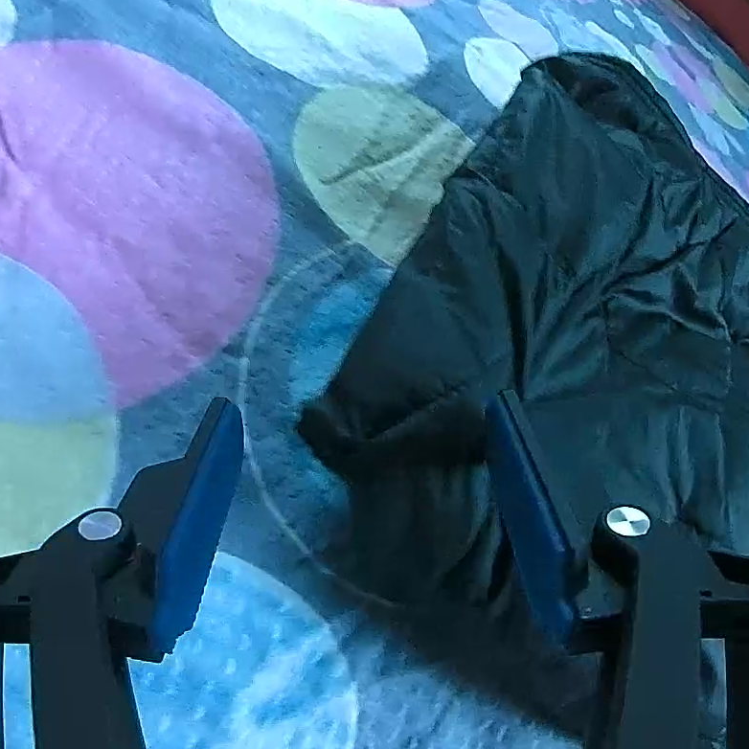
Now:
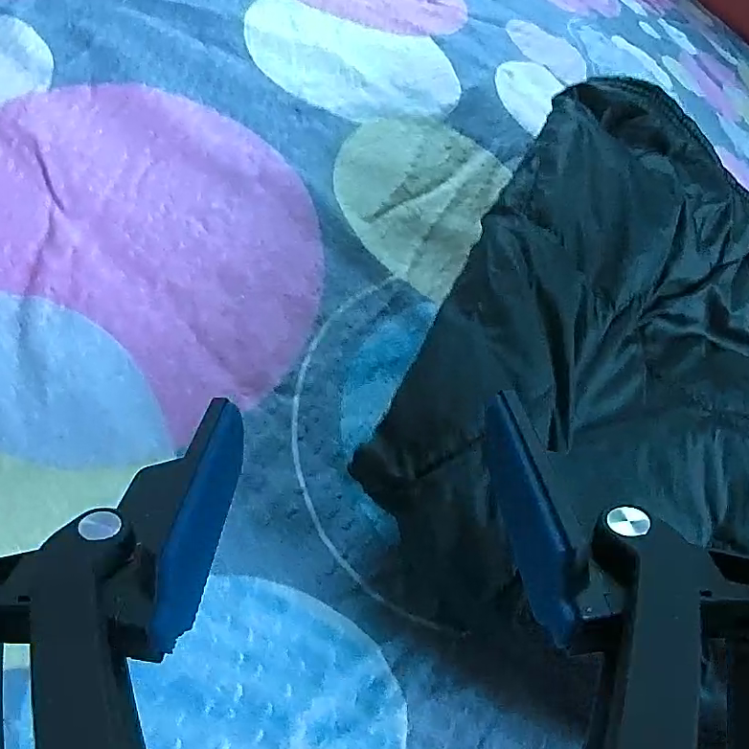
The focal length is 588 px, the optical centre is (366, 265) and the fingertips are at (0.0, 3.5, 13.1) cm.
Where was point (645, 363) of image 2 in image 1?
[607, 338]
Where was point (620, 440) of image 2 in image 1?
[579, 414]
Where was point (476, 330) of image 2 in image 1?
[433, 290]
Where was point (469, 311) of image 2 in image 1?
[427, 270]
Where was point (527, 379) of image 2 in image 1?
[484, 343]
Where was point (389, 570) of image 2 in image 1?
[340, 543]
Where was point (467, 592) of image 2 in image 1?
[419, 569]
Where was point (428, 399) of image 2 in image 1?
[382, 364]
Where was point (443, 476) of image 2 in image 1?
[396, 442]
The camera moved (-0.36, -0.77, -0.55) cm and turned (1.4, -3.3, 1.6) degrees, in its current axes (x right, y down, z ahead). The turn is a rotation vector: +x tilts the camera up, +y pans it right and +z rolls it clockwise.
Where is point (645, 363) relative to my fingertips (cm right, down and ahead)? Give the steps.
Match in image 1: (607, 338)
Lens distortion: too large to triangulate
Estimated depth ≈ 20.6 cm
Right of the camera ≈ 10.7 cm
Down from the camera ≈ 3.8 cm
Offset = (right, down, depth) - fingertips = (10.7, 3.8, 20.6) - (0.0, 3.5, 13.1) = (10.7, 0.3, 7.5) cm
Would the fingertips close on that exact spot? no
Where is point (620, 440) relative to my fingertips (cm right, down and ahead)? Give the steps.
Match in image 1: (579, 414)
Lens distortion: too large to triangulate
Estimated depth ≈ 17.5 cm
Right of the camera ≈ 8.4 cm
Down from the camera ≈ 5.8 cm
Offset = (right, down, depth) - fingertips = (8.4, 5.8, 17.5) - (0.0, 3.5, 13.1) = (8.4, 2.3, 4.4) cm
Would the fingertips close on that exact spot? no
